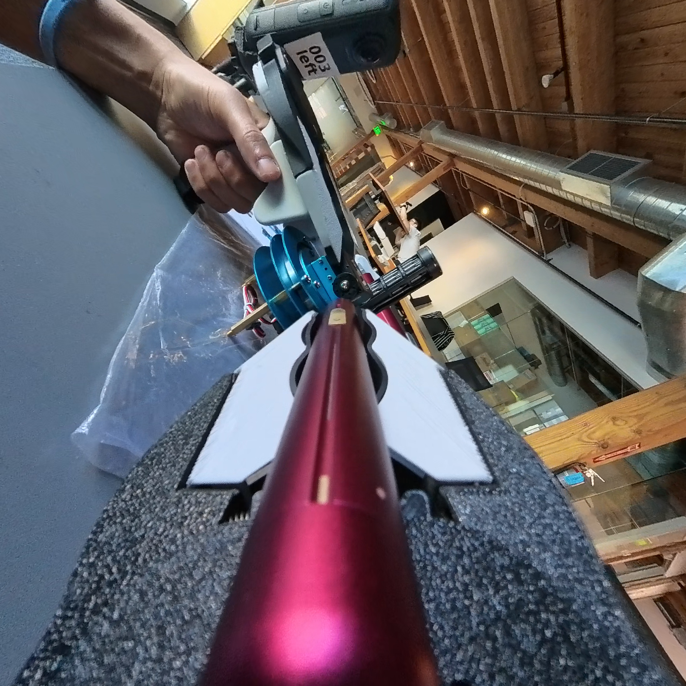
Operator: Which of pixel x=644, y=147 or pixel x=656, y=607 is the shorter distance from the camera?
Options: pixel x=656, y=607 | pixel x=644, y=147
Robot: pixel x=644, y=147
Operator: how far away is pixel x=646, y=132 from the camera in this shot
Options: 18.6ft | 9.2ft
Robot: 9.2ft
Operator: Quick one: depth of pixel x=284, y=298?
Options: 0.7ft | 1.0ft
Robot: 0.7ft
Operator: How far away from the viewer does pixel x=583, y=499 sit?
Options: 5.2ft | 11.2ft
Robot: 11.2ft
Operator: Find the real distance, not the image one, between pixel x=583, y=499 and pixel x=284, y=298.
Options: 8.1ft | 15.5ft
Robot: 15.5ft
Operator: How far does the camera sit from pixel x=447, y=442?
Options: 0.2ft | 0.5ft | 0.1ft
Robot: 0.2ft
